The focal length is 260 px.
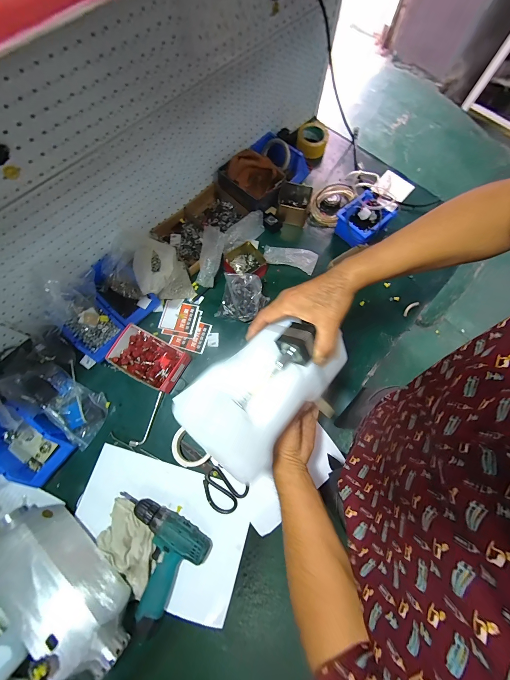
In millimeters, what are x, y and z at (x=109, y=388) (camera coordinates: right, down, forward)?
(-389, 131, 706)

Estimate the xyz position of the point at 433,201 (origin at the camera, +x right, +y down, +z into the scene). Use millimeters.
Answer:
(609, -474, 902)

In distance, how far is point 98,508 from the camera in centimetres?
63.5

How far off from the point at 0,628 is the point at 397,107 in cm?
313.6

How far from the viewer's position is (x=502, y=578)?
15.6 centimetres

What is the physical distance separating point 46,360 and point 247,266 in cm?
61.5

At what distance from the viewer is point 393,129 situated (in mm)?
1930

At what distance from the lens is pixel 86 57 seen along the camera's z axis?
42.4 centimetres

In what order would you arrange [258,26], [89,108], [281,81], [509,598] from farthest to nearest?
[281,81] > [258,26] > [89,108] > [509,598]

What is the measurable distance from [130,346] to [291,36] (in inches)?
35.42

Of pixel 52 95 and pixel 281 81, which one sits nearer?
pixel 52 95

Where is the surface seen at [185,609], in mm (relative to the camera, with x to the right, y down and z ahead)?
(-149, 578, 567)

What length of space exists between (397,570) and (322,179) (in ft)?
3.545

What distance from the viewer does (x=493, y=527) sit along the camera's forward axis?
6.87 inches

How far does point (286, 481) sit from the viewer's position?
0.410m

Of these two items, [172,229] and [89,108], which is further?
[172,229]

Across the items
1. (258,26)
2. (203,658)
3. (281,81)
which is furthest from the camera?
(203,658)

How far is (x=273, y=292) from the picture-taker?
2.589 feet

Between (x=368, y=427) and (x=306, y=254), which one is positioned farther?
(x=306, y=254)

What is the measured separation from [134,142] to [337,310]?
0.581 meters

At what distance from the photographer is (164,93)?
546 millimetres

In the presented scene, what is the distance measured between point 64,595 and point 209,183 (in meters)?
1.040

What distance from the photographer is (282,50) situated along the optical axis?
69.4 centimetres
